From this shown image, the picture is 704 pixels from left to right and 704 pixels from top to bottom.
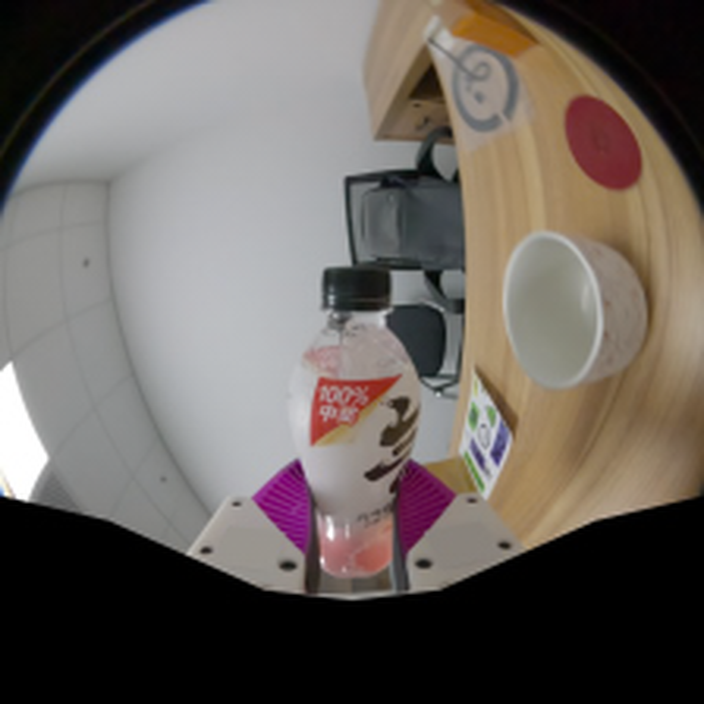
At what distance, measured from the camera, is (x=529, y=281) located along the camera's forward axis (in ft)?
0.51

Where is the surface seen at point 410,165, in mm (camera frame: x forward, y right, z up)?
(1212, 311, 1005)

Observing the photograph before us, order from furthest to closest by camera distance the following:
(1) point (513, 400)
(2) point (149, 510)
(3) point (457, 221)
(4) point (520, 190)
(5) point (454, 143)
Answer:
(2) point (149, 510)
(5) point (454, 143)
(3) point (457, 221)
(1) point (513, 400)
(4) point (520, 190)

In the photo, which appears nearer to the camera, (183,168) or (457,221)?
(457,221)

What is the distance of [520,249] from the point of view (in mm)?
136

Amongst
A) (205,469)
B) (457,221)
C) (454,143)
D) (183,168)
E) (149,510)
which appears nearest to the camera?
(457,221)

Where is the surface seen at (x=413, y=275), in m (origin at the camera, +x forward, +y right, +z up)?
(1.462, 0.337, 0.422)

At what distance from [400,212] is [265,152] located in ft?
3.05

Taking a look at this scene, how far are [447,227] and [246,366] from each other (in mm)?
1365

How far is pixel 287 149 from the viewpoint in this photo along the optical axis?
1.15m

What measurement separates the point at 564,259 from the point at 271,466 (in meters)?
2.20

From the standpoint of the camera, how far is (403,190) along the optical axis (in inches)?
32.40

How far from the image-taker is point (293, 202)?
50.42 inches

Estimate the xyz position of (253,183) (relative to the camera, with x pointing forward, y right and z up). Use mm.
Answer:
(1217, -539, 907)

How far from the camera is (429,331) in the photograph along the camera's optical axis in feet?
4.16

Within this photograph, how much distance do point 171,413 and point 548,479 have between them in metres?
2.25

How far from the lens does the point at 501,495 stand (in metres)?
0.31

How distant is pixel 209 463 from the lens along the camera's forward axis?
1.94 m

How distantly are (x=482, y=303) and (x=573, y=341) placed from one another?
0.714 ft

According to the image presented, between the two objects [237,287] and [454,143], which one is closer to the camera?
[454,143]

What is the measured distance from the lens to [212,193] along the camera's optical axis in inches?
47.70

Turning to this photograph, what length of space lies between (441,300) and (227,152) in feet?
4.61

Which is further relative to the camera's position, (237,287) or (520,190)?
(237,287)
